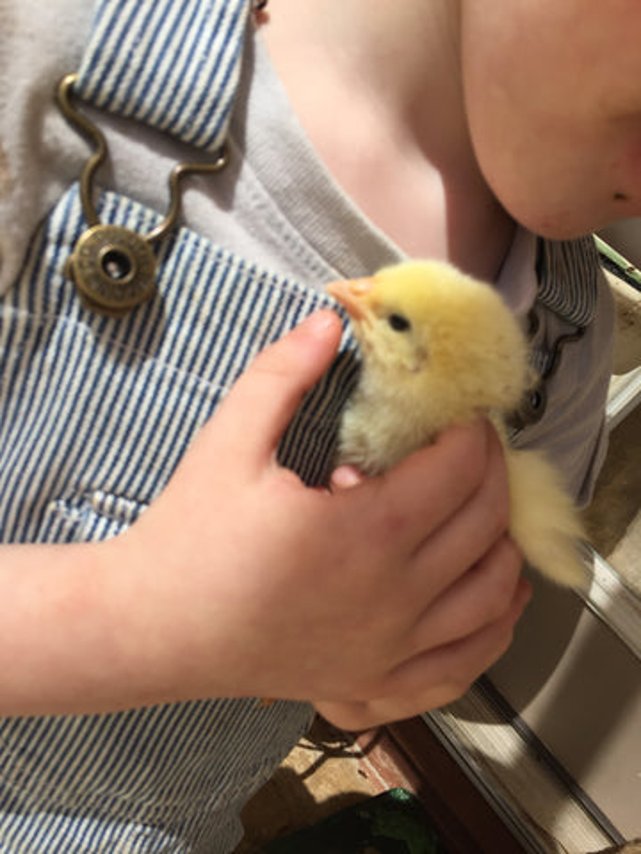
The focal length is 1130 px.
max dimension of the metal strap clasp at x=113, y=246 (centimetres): 5.2
